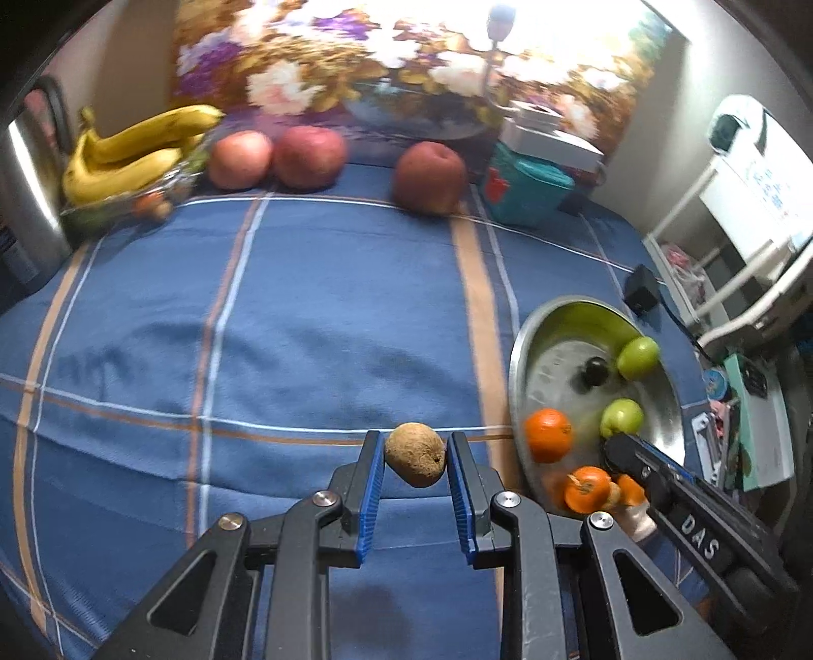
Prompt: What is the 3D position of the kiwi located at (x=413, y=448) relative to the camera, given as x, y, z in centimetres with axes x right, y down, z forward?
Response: (0.1, 3.4, 11.4)

